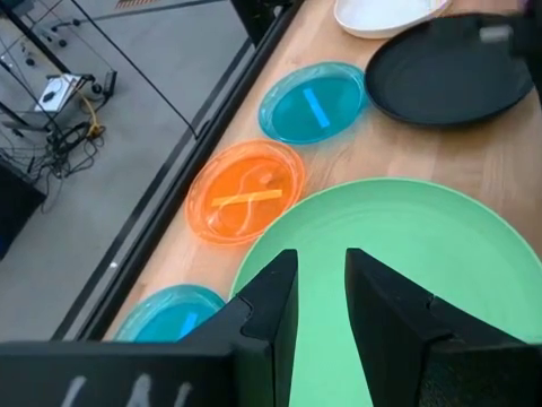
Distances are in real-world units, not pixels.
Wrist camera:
Point x=84, y=196 and point x=333, y=338 are 224.6 cm apart.
The distance from the camera to point x=466, y=314 comes out to 6.4 cm.
Looking at point x=84, y=196 and point x=232, y=124, the one further back is point x=84, y=196.
The distance between the lens and point x=45, y=182 is 244.4 cm.
Measured in 3D, the distance from point x=235, y=115 to point x=466, y=314 is 54.1 cm.
Point x=127, y=117 sits 257.4 cm from the camera.
The range from the camera to point x=235, y=115 is 57.5 cm.
As the crow flies, point x=45, y=182 to point x=127, y=117 is 68.0 cm.
